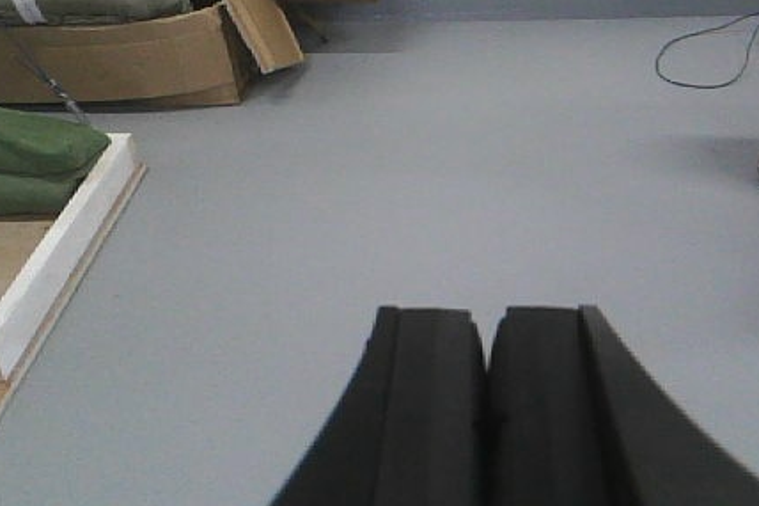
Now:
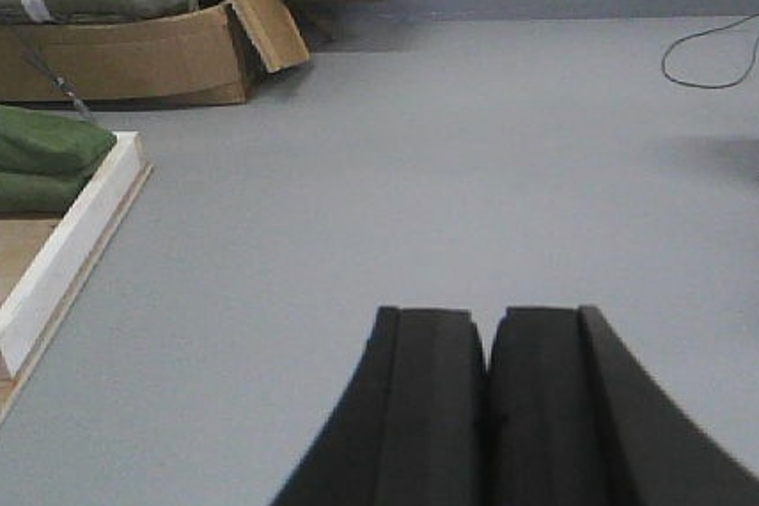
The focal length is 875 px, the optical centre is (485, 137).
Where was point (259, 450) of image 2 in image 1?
[254, 451]
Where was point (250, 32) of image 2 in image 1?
[244, 34]
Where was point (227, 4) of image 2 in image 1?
[221, 5]
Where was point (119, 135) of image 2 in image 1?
[112, 137]
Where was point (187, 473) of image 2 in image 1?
[181, 474]
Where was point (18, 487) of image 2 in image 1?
[12, 489]
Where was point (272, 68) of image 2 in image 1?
[266, 69]
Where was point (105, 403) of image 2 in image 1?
[99, 405]
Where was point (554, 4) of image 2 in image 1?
[548, 5]
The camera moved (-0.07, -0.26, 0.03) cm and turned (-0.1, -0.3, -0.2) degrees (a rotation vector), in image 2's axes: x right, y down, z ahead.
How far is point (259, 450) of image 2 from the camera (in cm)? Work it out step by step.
Same point in image 1: (254, 451)
Lens distortion: small
With the camera's turn undone = (254, 451) rotated by (0.1, 0.3, 0.2) degrees = (258, 448)
Parallax in y = 448 - 450 = -2 px, too small to triangulate
Depth ≈ 124.7 cm
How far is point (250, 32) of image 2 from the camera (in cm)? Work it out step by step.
Same point in image 1: (244, 34)
Lens distortion: small
With the camera's turn undone = (244, 34) rotated by (0.1, 0.3, 0.2) degrees = (249, 32)
Parallax in x = 249 - 250 = -1 px, too small to triangulate
Depth ≈ 212.3 cm
